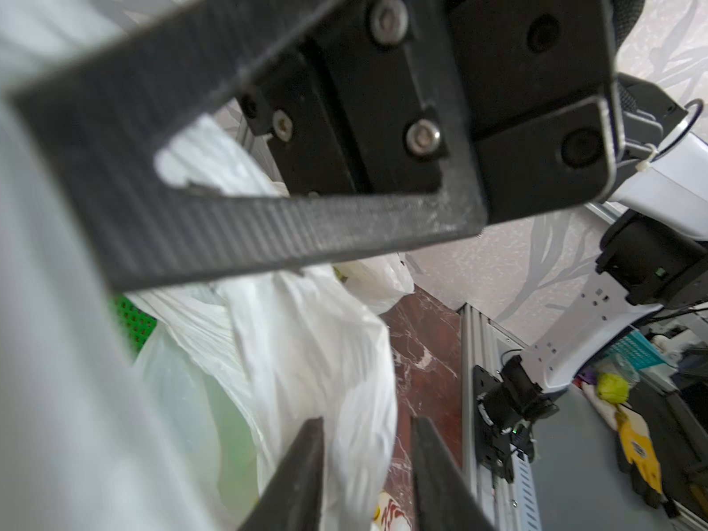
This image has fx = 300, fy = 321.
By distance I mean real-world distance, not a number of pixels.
Operator: how far point (405,413) from point (646,507)
Robot: The segment joining point (405,413) and point (646,507) has a length of 59.0 cm.
Operator: How far does point (535,148) lie from the point of view of this shot?
Robot: From the viewpoint of this photo, point (535,148) is 6.4 cm away.
Operator: what is distance of point (679,337) to the camera
Robot: From the viewpoint of this photo, point (679,337) is 106.3 cm away.
